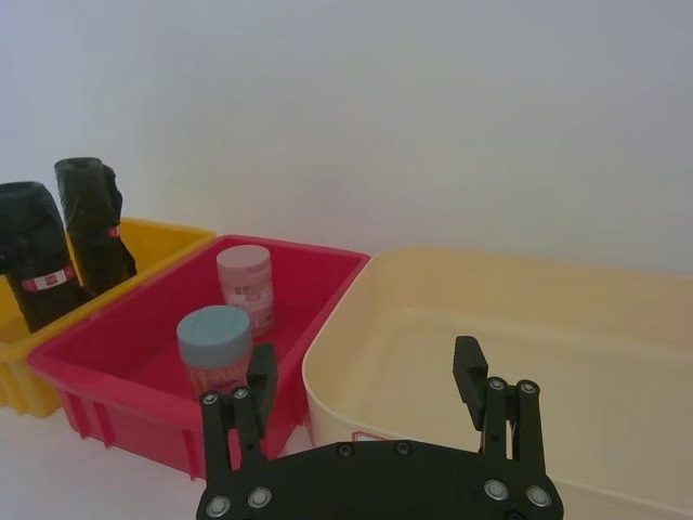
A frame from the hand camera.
Need the farther of pixel (17,25) and pixel (347,432) from the camera. pixel (17,25)
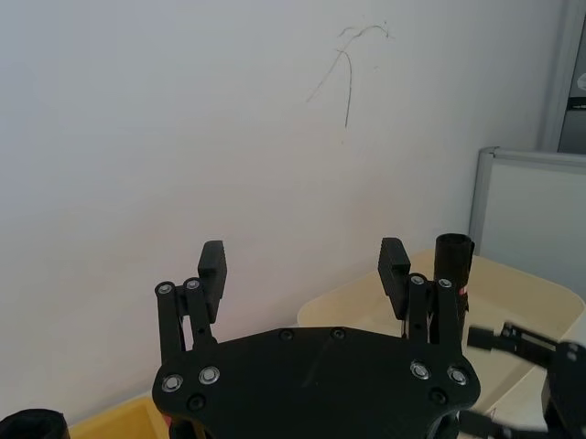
Need the farther of pixel (564,271) and pixel (112,240) from the camera. pixel (564,271)
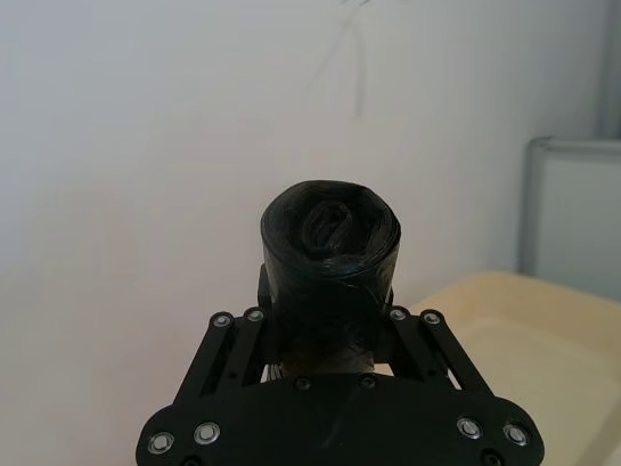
Need the farther of pixel (90,414) and pixel (10,172) from the camera. pixel (90,414)
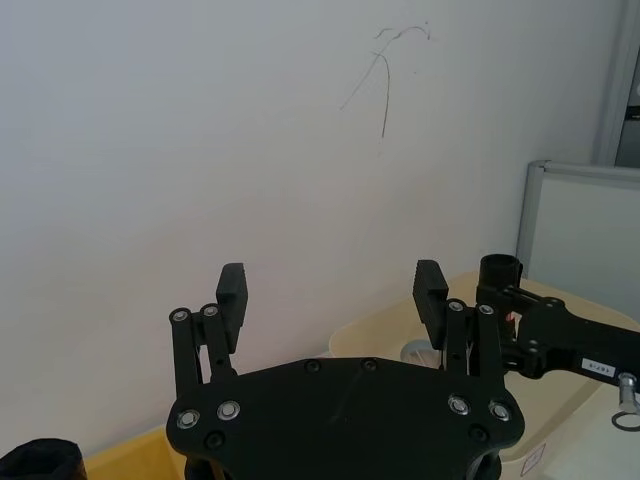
Need the farther of pixel (166,388) and pixel (563,107) from the camera. pixel (563,107)
